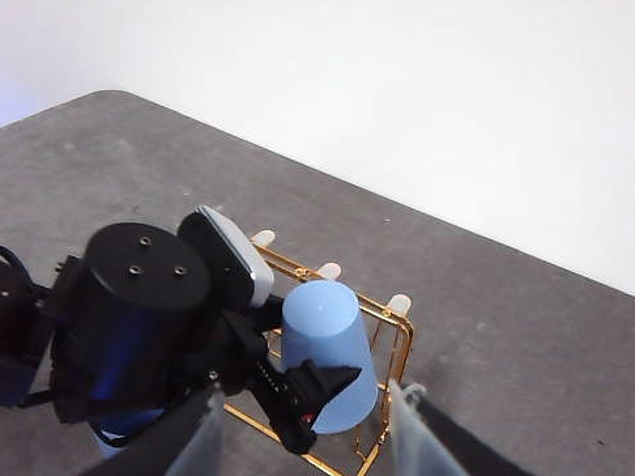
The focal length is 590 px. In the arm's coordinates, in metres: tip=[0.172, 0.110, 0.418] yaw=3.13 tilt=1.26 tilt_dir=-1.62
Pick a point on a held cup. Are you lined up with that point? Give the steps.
Held cup: pixel (329, 347)
Going straight down, the gripper lands: below the picture
Gap right in the picture ≈ 0.024 m
Gap up in the picture ≈ 0.149 m
Picture right, in the arm's axes = (cos(yaw), sin(yaw)) = (cos(3.13), sin(3.13)) = (-1.000, 0.012)
Picture up, in the arm's axes = (-sin(yaw), cos(yaw)) = (-0.012, -1.000)
Move = gap right × picture right + gap up × picture up = 0.024 × (-1.000, 0.012) + 0.149 × (-0.012, -1.000) = (-0.026, -0.149) m
Goal = tip + move = (0.172, 0.110) + (-0.026, -0.149) = (0.146, -0.039) m
Length of the move = √((-0.026)² + (-0.149)²) = 0.151 m
Lined up (within 0.02 m)? 0.151 ≥ 0.02, so no
